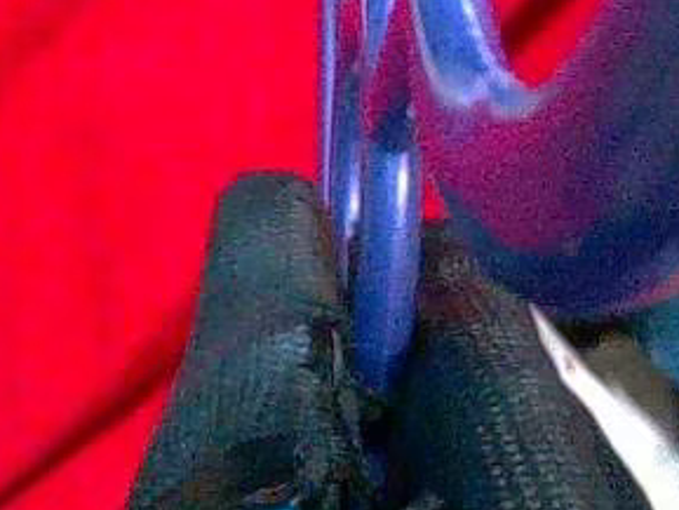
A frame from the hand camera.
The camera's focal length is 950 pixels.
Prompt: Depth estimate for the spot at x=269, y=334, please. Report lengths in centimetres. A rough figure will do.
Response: About 7cm from the camera.

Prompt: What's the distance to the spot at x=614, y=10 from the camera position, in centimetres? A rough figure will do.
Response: 5cm from the camera.

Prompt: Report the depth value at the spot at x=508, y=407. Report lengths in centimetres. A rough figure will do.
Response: I'd estimate 7cm.

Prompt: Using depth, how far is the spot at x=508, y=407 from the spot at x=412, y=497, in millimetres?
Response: About 9mm.

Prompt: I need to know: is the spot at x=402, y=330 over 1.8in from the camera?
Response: yes

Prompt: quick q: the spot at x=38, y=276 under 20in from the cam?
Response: yes

